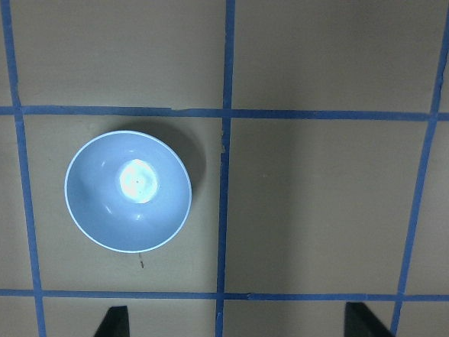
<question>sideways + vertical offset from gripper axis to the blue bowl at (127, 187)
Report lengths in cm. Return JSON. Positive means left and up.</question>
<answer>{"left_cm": 11.1, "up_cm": 2.4}</answer>
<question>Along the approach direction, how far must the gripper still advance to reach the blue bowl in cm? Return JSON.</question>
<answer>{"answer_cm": 27.1}</answer>
